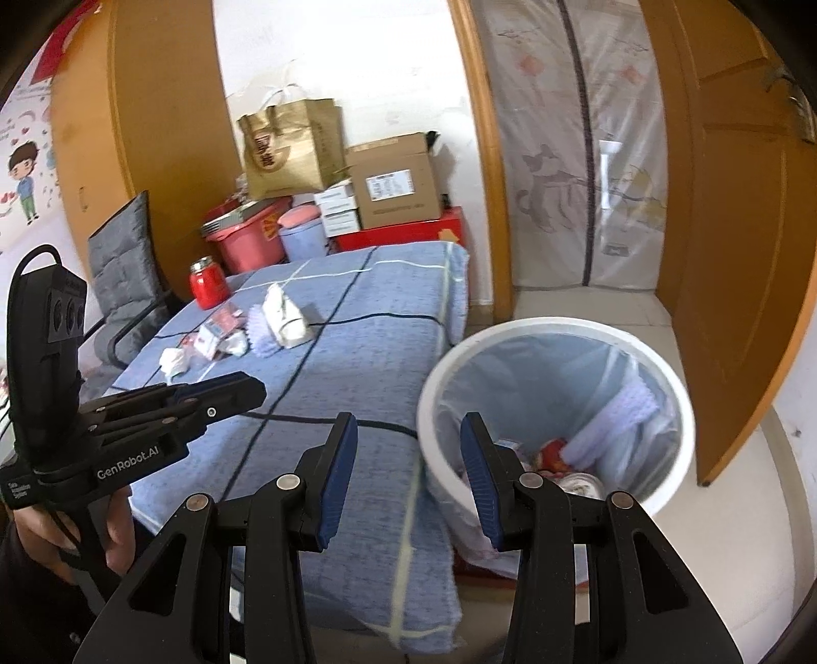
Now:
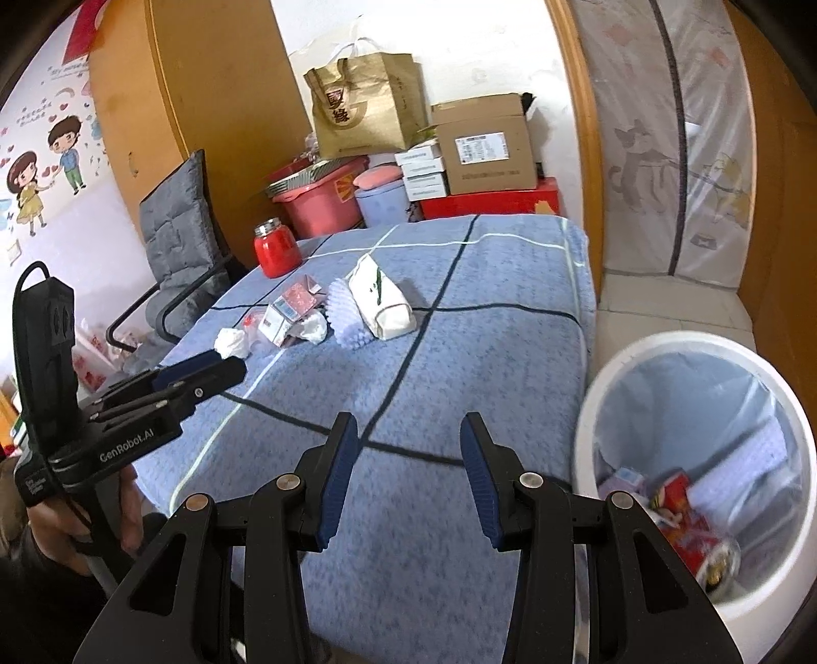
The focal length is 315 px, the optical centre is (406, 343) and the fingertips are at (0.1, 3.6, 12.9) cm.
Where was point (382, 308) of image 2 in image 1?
[284, 323]
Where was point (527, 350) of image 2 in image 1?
[390, 344]
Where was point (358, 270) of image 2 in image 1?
[268, 296]
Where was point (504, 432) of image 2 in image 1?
[364, 399]
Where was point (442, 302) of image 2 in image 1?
[334, 317]
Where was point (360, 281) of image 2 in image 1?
[270, 304]
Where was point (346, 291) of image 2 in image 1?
[261, 313]
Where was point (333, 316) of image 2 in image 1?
[251, 333]
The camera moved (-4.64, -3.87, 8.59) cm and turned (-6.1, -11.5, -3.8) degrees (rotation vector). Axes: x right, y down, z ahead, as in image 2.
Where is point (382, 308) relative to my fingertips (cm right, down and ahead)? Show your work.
Same point in image 1: (284, 323)
Lens distortion: too large to triangulate
Depth ≈ 28.9 cm
Right of the camera = (x − centre x) × depth ÷ focal length = (382 − 406) × 28.9 ÷ 315 = -2.2 cm
Down from the camera = (y − centre y) × depth ÷ focal length = (308 − 343) × 28.9 ÷ 315 = -3.2 cm
From the fingertips = (right, down, depth) − fingertips = (-2.2, -3.2, 28.9) − (0.1, 3.6, 12.9) = (-2.3, -6.8, 16.0) cm
If I closed now, would that point be between the fingertips? no
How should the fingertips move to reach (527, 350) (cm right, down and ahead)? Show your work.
Same point in image 1: (390, 344)
Lens distortion: too large to triangulate
Depth ≈ 24.2 cm
Right of the camera ≈ 9.8 cm
Down from the camera ≈ 0.5 cm
From the fingertips = (right, down, depth) − fingertips = (9.8, 0.5, 24.2) − (0.1, 3.6, 12.9) = (9.7, -3.1, 11.3) cm
If I closed now, would that point be between the fingertips? no
